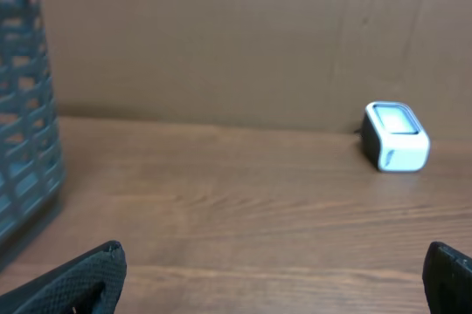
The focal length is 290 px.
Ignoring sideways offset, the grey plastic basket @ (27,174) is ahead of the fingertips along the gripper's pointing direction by sixteen centimetres.
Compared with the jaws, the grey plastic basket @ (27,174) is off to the left.
